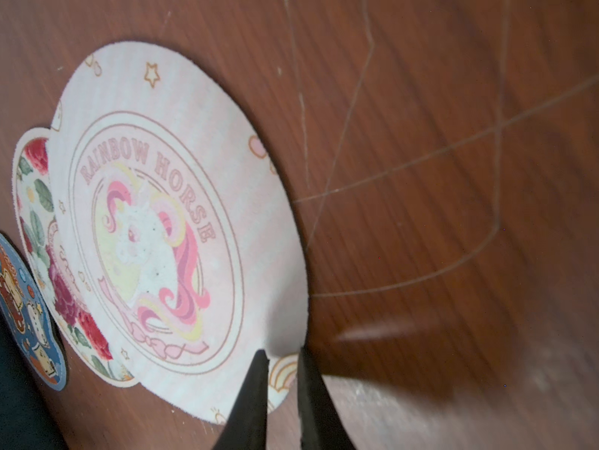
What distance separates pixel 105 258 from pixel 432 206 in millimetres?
166

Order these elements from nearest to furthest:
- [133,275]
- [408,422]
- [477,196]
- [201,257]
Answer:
[477,196]
[408,422]
[201,257]
[133,275]

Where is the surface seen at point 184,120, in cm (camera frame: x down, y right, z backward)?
(-3.6, -4.2, -8.9)

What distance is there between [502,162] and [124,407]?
0.902 ft

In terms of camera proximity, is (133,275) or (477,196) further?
(133,275)

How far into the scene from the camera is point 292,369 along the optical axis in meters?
0.097

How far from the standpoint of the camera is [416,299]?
2.78 inches

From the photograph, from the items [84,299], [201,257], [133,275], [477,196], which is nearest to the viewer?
[477,196]

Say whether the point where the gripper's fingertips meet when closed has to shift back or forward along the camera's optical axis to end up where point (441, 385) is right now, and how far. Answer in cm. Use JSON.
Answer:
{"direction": "back", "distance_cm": 2.2}

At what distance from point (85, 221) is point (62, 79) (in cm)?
7.0

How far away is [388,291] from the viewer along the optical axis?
73mm

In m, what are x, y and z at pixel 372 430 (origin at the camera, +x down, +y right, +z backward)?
(0.065, 0.025, -0.089)

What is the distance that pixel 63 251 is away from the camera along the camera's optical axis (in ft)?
0.563

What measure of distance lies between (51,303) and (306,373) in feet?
0.850

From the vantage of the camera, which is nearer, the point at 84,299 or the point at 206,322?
the point at 206,322

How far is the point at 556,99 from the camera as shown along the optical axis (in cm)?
5.0

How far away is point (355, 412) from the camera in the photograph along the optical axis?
90 mm

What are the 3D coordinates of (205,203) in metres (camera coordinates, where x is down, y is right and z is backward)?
(-0.008, -0.036, -0.095)

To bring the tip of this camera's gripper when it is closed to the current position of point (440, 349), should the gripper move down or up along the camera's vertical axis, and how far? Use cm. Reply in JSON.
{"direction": "up", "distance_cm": 1.8}

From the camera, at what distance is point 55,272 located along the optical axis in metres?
0.189

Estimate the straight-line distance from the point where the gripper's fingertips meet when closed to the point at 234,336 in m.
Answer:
0.027

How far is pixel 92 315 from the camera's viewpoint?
171mm

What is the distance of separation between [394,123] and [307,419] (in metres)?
0.074

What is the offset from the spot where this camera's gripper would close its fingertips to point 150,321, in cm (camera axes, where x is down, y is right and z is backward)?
(0.1, -7.9, -4.1)

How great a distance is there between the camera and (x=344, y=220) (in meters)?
0.073

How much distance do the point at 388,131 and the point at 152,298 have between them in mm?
134

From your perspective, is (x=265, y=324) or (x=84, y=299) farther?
(x=84, y=299)
